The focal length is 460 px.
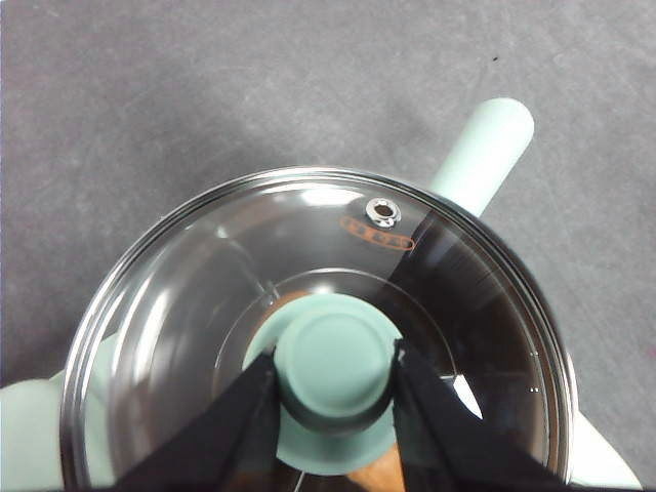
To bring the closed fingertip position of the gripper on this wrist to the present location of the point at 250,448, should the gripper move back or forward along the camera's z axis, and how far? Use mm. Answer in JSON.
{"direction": "back", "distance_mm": 33}

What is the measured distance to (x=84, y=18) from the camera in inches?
14.91

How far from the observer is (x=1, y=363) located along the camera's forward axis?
0.283 m

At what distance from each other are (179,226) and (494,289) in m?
0.116

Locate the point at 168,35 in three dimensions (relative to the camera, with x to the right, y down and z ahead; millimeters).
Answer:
(-135, -171, 379)

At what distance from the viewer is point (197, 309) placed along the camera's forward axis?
0.174m

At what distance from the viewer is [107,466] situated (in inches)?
5.73

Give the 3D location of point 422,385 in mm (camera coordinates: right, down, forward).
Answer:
(18, 28, 95)

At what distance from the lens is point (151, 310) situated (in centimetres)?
16.5

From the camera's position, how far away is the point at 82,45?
369 mm

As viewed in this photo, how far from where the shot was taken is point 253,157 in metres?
0.346

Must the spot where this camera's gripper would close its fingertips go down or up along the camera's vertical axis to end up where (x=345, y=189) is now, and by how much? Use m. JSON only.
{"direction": "up", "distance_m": 0.051}

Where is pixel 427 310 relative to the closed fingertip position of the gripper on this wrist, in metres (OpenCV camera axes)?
(0.035, -0.005, 0.057)

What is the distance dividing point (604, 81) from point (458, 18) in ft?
0.441

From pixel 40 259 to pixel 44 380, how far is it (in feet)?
0.426

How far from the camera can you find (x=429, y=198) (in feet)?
0.573

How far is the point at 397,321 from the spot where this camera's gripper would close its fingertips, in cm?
6.4

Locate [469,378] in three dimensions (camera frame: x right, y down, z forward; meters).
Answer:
(0.049, 0.049, 0.171)

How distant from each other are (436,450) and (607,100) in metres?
0.404

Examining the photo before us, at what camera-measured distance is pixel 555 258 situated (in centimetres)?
33.5

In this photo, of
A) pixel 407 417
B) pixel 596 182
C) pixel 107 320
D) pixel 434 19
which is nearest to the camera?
pixel 407 417

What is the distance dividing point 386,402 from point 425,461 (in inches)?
0.84

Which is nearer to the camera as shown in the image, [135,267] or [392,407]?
[392,407]

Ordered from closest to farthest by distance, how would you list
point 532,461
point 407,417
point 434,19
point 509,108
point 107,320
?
point 532,461, point 407,417, point 107,320, point 509,108, point 434,19

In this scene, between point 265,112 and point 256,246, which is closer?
point 256,246

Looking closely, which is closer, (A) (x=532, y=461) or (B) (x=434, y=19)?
(A) (x=532, y=461)

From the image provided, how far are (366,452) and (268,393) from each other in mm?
37
